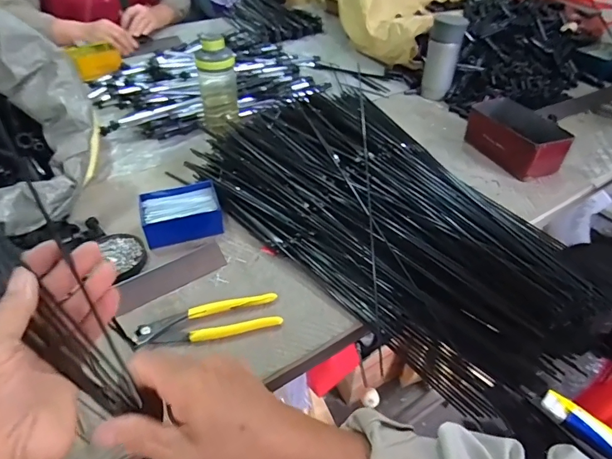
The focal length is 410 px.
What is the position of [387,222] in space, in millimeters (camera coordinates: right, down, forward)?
(106, -9, 530)

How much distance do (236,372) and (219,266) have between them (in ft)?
0.971

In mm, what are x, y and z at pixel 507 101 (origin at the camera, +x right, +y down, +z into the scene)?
(428, -273, 861)

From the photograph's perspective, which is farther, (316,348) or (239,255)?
(239,255)

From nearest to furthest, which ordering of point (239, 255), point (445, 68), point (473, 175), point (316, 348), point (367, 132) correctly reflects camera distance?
point (316, 348), point (239, 255), point (367, 132), point (473, 175), point (445, 68)

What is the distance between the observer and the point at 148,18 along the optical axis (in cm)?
129.0

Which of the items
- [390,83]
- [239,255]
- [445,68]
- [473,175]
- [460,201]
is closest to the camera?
[460,201]

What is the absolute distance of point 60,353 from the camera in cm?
26.1

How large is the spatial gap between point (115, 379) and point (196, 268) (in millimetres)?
290

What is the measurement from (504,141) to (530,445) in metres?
0.861

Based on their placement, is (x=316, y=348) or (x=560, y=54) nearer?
(x=316, y=348)

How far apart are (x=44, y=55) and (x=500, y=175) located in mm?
772

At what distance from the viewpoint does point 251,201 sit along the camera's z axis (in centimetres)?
62.0

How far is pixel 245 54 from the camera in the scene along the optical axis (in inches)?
39.81

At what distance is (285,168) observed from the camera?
2.047 feet

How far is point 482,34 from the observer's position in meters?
1.137

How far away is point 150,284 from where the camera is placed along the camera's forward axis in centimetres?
52.1

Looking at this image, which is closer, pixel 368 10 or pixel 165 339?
pixel 165 339

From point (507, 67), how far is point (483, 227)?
749 mm

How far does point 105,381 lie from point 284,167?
41.9 cm

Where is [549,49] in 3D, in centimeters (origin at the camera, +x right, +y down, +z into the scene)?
(69.0, -50.8, 114.2)

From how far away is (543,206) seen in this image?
0.687 meters

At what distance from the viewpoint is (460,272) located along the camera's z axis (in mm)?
471
